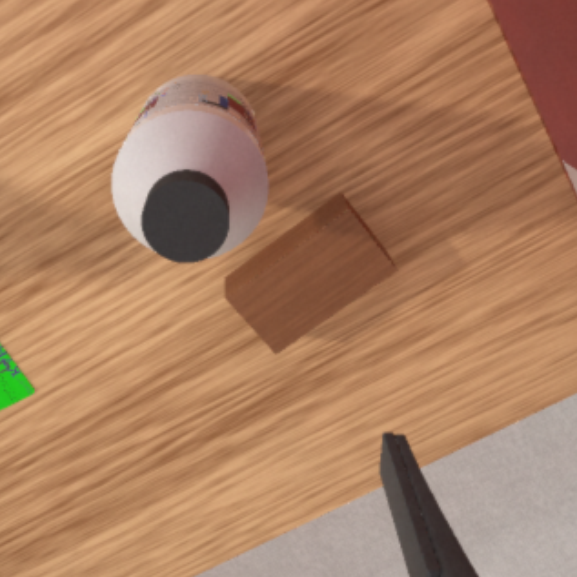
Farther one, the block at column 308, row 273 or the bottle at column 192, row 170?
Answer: The block.
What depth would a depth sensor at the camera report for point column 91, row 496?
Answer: About 442 millimeters.
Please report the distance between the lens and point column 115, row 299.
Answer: About 385 millimeters.
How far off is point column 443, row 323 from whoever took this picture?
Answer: About 409 millimeters.
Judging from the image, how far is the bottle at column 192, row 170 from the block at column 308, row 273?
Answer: About 129 millimeters.
